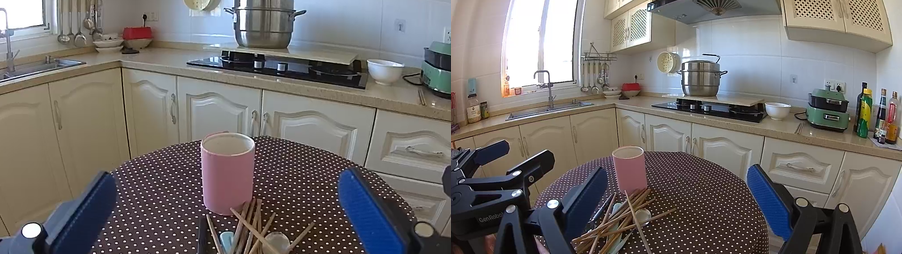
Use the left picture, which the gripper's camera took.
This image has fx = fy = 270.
The pink cup @ 228,173 has a width of 7.7cm.
In the comparison between the white spoon @ 275,246 and the white bowl @ 385,70, the closer to the camera is the white spoon.
The straight-line distance between the brown dotted cloth @ 146,246 and the sink @ 5,72 is 145.6cm.
The distance from the white spoon @ 275,246 to the white bowl @ 385,70 is 80.1cm.
Looking through the camera, the brown dotted cloth @ 146,246 is about 31.2cm away.
In terms of distance to the camera, between the steel pot @ 263,20 and the pink cup @ 228,173 the larger belongs to the steel pot.
